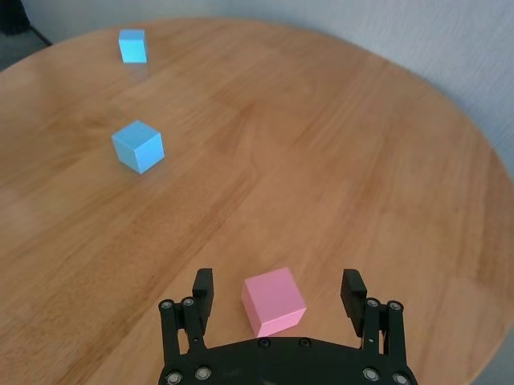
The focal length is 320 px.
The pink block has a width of 4cm.
